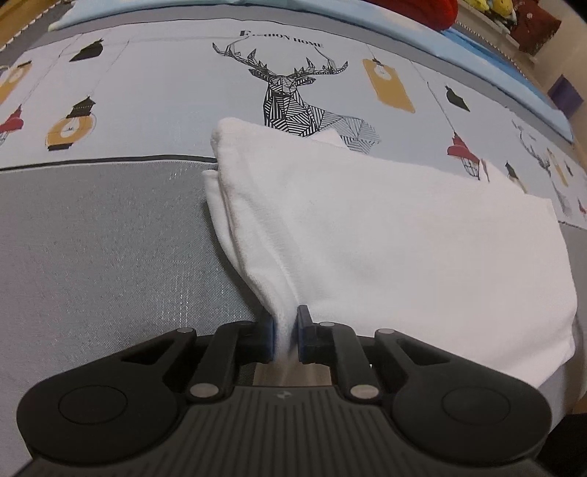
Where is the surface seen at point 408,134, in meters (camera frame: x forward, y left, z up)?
(0.289, -0.148, 0.135)

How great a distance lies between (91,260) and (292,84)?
0.905 feet

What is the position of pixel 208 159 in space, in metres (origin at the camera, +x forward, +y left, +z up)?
(0.217, 0.067, 0.074)

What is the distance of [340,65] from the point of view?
0.32 meters

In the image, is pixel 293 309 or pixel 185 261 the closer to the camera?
pixel 293 309

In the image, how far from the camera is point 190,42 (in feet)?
0.94

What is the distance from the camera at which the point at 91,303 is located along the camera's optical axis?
15.6 cm

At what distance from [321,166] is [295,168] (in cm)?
2.3

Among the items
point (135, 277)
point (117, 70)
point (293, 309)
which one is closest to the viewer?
point (293, 309)

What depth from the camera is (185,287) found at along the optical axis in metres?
0.18

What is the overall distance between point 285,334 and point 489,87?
796 millimetres

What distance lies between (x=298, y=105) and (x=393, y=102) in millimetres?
145

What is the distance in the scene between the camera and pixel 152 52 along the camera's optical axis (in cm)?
26.6

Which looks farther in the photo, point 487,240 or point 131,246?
point 487,240

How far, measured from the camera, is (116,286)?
165 millimetres

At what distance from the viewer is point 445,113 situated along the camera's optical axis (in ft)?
1.12

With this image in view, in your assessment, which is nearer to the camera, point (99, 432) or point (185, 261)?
point (99, 432)

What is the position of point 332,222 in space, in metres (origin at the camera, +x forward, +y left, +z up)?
(0.179, -0.030, 0.016)

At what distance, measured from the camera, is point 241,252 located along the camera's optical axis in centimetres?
15.4

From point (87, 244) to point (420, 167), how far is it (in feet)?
0.99

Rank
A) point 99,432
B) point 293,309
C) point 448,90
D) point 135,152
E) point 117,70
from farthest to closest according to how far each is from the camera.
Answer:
1. point 448,90
2. point 117,70
3. point 135,152
4. point 293,309
5. point 99,432

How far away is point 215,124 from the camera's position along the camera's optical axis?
0.766 ft

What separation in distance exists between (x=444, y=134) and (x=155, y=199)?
366 millimetres
